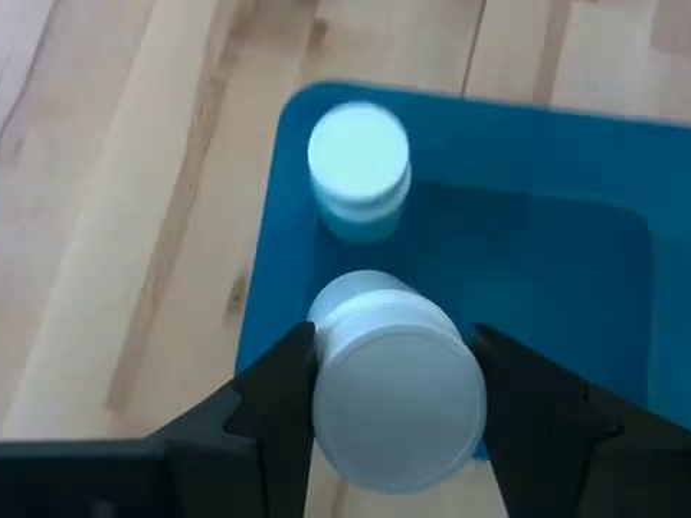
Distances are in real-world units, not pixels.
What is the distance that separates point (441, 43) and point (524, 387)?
0.709 ft

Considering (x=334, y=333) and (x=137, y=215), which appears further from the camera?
(x=137, y=215)

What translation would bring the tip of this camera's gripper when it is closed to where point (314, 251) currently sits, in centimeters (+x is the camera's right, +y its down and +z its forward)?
(-2.7, -2.4, 12.0)

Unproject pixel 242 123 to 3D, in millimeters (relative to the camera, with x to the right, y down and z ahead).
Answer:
(-53, -70, 242)

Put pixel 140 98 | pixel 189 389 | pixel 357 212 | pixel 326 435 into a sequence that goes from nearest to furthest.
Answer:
pixel 326 435 → pixel 357 212 → pixel 189 389 → pixel 140 98

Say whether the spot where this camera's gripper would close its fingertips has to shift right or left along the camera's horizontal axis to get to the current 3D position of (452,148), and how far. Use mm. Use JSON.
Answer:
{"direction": "right", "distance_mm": 35}

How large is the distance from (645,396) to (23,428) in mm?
294

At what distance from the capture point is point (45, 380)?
0.226 meters

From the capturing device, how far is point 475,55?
0.795ft

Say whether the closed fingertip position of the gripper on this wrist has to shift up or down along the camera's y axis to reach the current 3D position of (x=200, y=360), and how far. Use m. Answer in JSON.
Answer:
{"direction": "down", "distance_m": 0.029}

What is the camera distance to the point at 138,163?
0.241 m

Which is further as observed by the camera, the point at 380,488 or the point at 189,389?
the point at 189,389

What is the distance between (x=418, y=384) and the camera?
0.090 meters

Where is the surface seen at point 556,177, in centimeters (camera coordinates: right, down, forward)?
(10.0, -3.9, 22.0)

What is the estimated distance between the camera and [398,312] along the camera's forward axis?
0.095 metres

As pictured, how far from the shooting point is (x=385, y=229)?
0.205 meters

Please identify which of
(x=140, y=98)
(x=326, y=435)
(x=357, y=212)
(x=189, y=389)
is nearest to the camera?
(x=326, y=435)

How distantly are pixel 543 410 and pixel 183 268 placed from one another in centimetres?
19.6

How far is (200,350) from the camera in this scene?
8.85 inches

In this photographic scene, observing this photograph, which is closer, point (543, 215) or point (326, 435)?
point (326, 435)

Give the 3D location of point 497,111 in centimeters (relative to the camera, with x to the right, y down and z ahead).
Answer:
(5.7, -5.5, 17.4)

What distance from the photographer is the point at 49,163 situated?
0.798ft

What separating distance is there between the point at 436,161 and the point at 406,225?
0.034 meters

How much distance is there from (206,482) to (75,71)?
10.81 inches

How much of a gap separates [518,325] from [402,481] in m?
0.147

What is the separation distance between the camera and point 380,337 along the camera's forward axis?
0.089 metres

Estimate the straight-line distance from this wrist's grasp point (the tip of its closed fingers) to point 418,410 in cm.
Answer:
2.1
